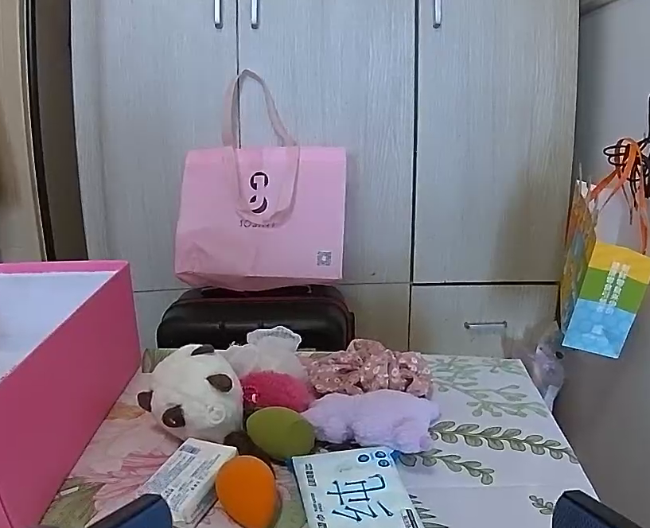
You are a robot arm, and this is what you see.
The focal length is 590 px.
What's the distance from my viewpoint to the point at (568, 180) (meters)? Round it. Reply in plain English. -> The point at (568, 180) appears at a camera distance of 1.21 m.
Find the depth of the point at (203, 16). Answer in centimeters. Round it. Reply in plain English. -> The estimated depth of the point at (203, 16) from the camera is 110 cm.
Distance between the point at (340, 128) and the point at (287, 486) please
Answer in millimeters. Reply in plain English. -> A straight line from the point at (340, 128) to the point at (287, 486) would be 881 mm long.
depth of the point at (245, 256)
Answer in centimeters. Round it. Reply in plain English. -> The point at (245, 256) is at a depth of 108 cm.
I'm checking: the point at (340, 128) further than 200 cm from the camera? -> no
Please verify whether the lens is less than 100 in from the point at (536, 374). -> yes
